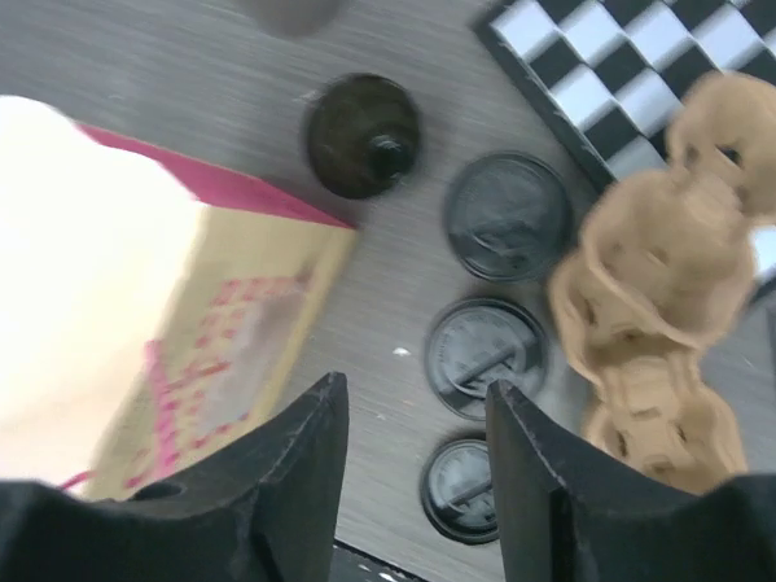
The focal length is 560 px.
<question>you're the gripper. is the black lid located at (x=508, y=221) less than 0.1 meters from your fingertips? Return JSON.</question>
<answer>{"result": false}</answer>
